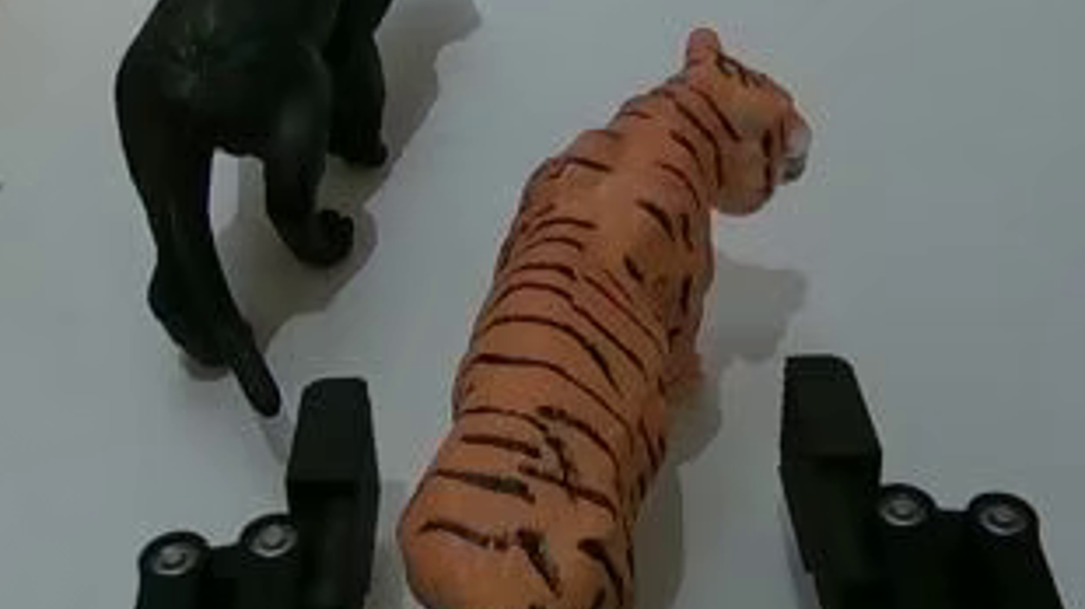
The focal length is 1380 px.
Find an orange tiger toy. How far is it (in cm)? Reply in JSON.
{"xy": [516, 530], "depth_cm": 14.7}
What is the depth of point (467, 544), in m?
0.146
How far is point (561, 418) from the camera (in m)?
0.154
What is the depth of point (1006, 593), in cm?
14.2
